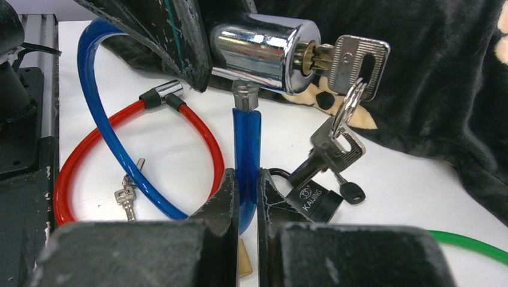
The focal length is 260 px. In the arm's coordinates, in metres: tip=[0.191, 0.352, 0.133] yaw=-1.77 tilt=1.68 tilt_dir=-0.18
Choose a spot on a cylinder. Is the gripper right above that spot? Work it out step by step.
Cylinder: pixel (254, 39)
Spot straight below the gripper: (249, 173)
Gap right in the image ≈ -0.010 m
Gap up in the image ≈ -0.009 m (measured in the arm's xy plane; from this camera angle, the point appears above the landing spot)
Image right, in the arm's axes = (cos(yaw), sin(yaw)) = (cos(-1.77), sin(-1.77)) = (-0.198, -0.980)
Image up, in the arm's axes = (-sin(yaw), cos(yaw)) = (0.980, -0.198)
Move = gap right × image right + gap up × image up = -0.010 × (-0.198, -0.980) + (-0.009) × (0.980, -0.198) = (-0.007, 0.012) m
Target = tip + move = (0.191, 0.352) + (-0.007, 0.012) = (0.184, 0.364) m
Distance to move = √((-0.007)² + 0.012²) = 0.014 m
Lined up (within 0.02 m)? 0.014 < 0.02, so yes
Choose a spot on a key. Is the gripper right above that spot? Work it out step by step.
Key: pixel (124, 194)
Spot straight below the gripper: (249, 173)
Gap right in the image ≈ -0.112 m
Gap up in the image ≈ 0.056 m (measured in the arm's xy plane; from this camera angle, the point appears below the landing spot)
Image right, in the arm's axes = (cos(yaw), sin(yaw)) = (cos(-1.77), sin(-1.77)) = (-0.198, -0.980)
Image up, in the arm's axes = (-sin(yaw), cos(yaw)) = (0.980, -0.198)
Move = gap right × image right + gap up × image up = -0.112 × (-0.198, -0.980) + 0.056 × (0.980, -0.198) = (0.077, 0.099) m
Target = tip + move = (0.191, 0.352) + (0.077, 0.099) = (0.268, 0.451) m
Distance to move = √(0.077² + 0.099²) = 0.125 m
Lined up (within 0.02 m)? 0.125 ≥ 0.02, so no
